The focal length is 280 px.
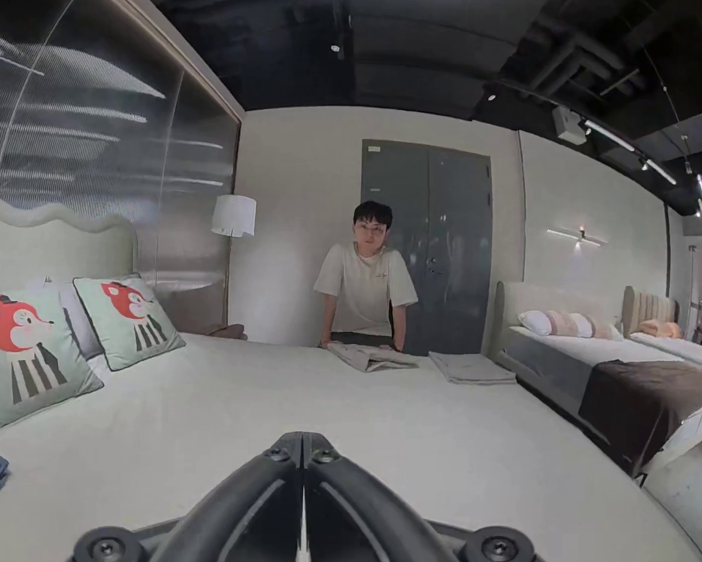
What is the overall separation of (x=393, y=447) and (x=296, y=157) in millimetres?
2886

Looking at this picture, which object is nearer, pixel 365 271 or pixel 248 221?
pixel 365 271

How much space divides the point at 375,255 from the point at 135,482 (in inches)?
53.15

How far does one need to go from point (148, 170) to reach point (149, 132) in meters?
0.27

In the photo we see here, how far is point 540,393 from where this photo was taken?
179.4 centimetres

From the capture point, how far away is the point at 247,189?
2.78 metres

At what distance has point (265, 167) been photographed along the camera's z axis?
278.2 centimetres

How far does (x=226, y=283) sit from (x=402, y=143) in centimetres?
239.4

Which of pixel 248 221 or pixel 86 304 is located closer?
pixel 86 304

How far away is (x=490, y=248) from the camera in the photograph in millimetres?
2817

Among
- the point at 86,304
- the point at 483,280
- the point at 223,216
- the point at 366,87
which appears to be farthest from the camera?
the point at 483,280

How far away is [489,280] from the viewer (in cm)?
282.5

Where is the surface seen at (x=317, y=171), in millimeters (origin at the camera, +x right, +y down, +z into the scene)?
(-321, -1143, 2787)

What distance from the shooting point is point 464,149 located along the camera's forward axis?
2794 millimetres

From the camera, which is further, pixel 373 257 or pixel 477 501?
pixel 373 257

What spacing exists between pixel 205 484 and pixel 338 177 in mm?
2837

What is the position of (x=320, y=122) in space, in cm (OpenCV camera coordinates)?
(-27.9, -175.2, 278.0)

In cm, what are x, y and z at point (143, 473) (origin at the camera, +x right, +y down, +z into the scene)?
(-34.7, 32.2, 30.5)

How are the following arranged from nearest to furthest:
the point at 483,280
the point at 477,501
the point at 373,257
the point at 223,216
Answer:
the point at 477,501, the point at 373,257, the point at 223,216, the point at 483,280

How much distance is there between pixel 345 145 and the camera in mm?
2786

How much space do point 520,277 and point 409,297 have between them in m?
2.14

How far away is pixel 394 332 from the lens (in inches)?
57.03

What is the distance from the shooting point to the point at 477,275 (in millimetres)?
2825
